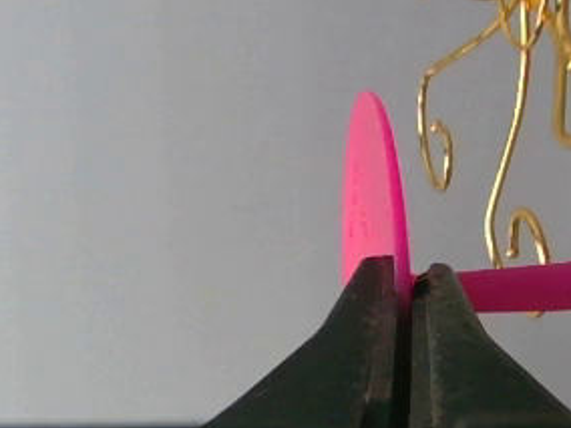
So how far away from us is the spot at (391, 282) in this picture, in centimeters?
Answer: 12.6
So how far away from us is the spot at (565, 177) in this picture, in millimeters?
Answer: 906
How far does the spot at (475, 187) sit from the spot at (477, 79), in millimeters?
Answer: 116
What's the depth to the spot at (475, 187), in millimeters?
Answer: 899
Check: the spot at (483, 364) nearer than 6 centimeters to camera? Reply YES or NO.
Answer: NO
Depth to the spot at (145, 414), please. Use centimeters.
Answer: 87.4
